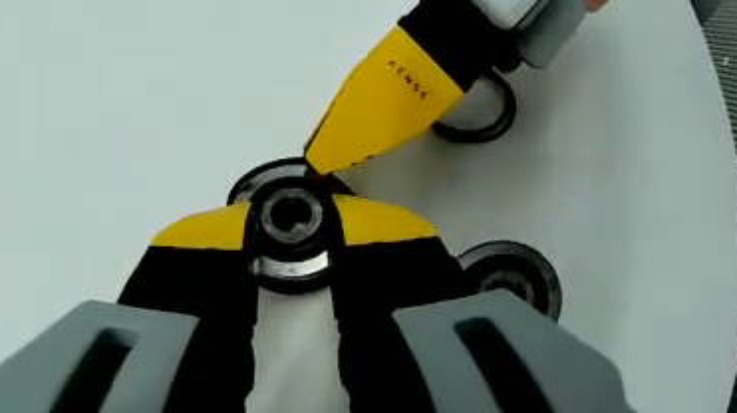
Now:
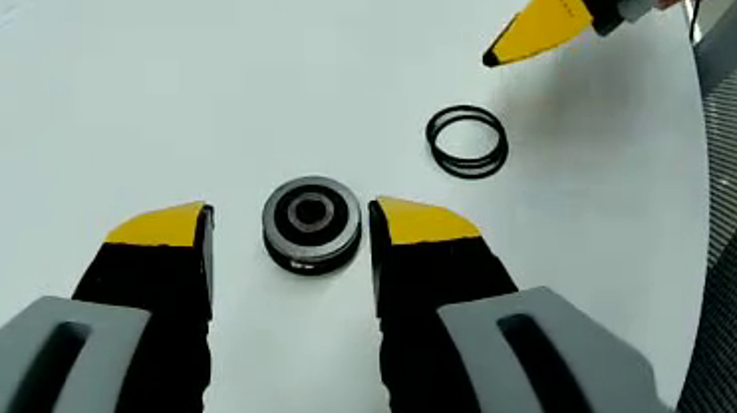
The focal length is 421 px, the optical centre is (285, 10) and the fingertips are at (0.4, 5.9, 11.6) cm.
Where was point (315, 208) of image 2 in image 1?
[297, 207]
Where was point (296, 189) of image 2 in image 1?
[271, 185]
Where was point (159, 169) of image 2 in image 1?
[89, 181]
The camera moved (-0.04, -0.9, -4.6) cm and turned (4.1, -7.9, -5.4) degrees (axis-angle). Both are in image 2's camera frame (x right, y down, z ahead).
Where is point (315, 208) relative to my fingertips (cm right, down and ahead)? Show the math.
Match in image 1: (297, 207)
Lens distortion: large, but it has little effect on this depth
Corrected for the turn = (297, 207) rotated by (-4.1, 7.9, 5.4) degrees = (336, 251)
Shift in y = 251 − 208 = 43 px
Pixels from centre = 251 − 10 = 241 px
Depth = (focal length × move down − pixels from centre × move ahead) / shift = (421 × (-0.9) − 241 × (-4.6)) / 43 = (-378.9 − (-1108.6)) / 43 = 729.7 / 43 = 17.0 cm
Right of the camera ≈ 1.3 cm
Down from the camera ≈ 8.7 cm
Offset = (right, down, depth) − fingertips = (1.3, 8.7, 17.0) − (0.4, 5.9, 11.6) = (0.9, 2.8, 5.4) cm
Between the fingers? no
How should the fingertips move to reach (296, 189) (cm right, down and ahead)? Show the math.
Match in image 1: (271, 185)
Lens distortion: too large to triangulate
Depth by eye ≈ 17.3 cm
Right of the camera ≈ 0.5 cm
Down from the camera ≈ 7.9 cm
Offset = (right, down, depth) − fingertips = (0.5, 7.9, 17.3) − (0.4, 5.9, 11.6) = (0.1, 2.0, 5.7) cm
Between the fingers? no
